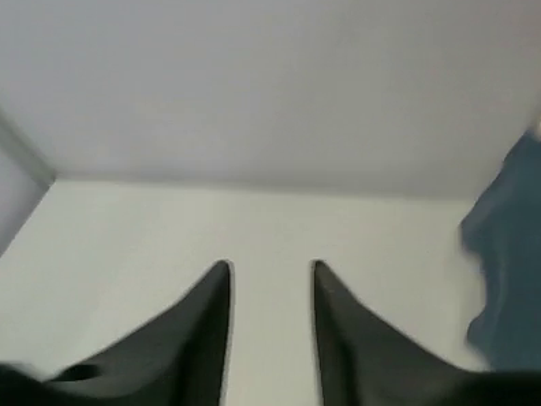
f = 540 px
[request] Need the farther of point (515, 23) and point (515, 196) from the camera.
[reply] point (515, 23)
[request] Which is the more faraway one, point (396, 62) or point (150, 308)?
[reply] point (150, 308)
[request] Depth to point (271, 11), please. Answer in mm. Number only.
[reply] 556
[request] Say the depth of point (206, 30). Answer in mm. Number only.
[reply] 605
